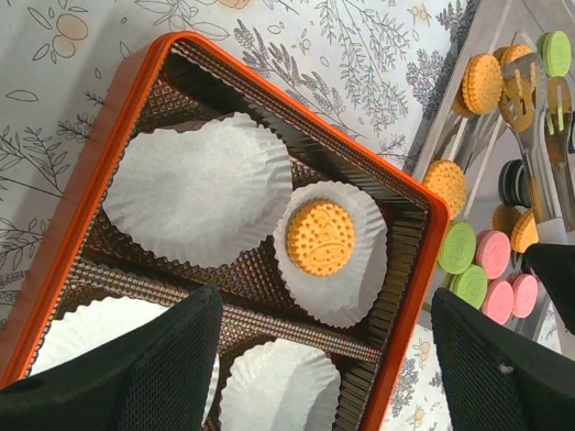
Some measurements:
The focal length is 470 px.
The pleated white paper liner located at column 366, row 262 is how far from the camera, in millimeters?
Approximately 322 mm.
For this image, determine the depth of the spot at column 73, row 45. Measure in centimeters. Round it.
Approximately 23 cm.
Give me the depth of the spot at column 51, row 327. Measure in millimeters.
About 219 mm from the camera.
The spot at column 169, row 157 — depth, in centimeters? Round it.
I'd estimate 24 cm.
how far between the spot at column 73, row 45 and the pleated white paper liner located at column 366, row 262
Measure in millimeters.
Approximately 210 mm.
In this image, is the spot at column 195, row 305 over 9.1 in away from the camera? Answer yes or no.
no
